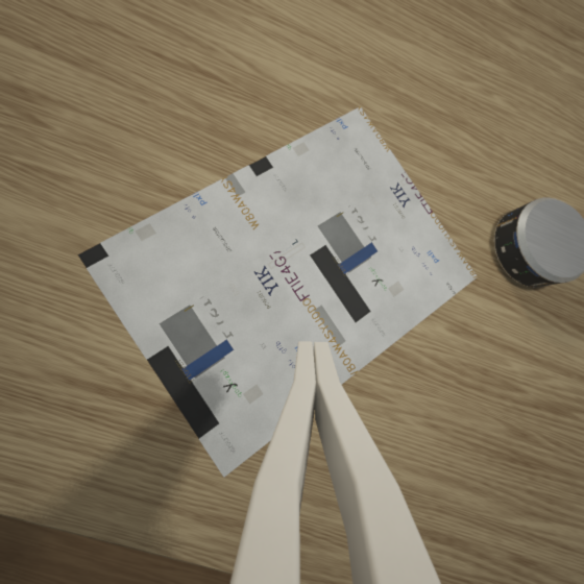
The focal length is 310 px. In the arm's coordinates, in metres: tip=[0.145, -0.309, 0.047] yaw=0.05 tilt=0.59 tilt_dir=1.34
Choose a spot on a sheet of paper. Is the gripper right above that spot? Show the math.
Sheet of paper: pixel (277, 278)
Where the gripper would land: (278, 350)
Error right in the picture ≈ -0.003 m
Error up in the picture ≈ 0.062 m
Picture right, in the arm's axes = (cos(yaw), sin(yaw)) = (cos(0.05), sin(0.05)) = (0.999, 0.050)
Picture up, in the arm's axes = (-sin(yaw), cos(yaw)) = (-0.050, 0.999)
Move = error right * picture right + error up * picture up = -0.003 * (0.999, 0.050) + 0.062 * (-0.050, 0.999) = (-0.006, 0.062) m
Target = tip + move = (0.145, -0.309) + (-0.006, 0.062) = (0.139, -0.247) m
Distance to move = sqrt((-0.006)^2 + 0.062^2) = 0.062 m
Lined up (within 0.02 m)? 0.062 >= 0.02, so no
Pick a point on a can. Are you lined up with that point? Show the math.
Can: pixel (541, 243)
Where the gripper would land: (278, 350)
Error right in the picture ≈ 0.240 m
Error up in the picture ≈ 0.105 m
Picture right, in the arm's axes = (cos(yaw), sin(yaw)) = (cos(0.05), sin(0.05)) = (0.999, 0.050)
Picture up, in the arm's axes = (-sin(yaw), cos(yaw)) = (-0.050, 0.999)
Move = error right * picture right + error up * picture up = 0.240 * (0.999, 0.050) + 0.105 * (-0.050, 0.999) = (0.235, 0.117) m
Target = tip + move = (0.145, -0.309) + (0.235, 0.117) = (0.380, -0.192) m
Distance to move = sqrt(0.235^2 + 0.117^2) = 0.263 m
Lined up (within 0.02 m)? 0.263 >= 0.02, so no
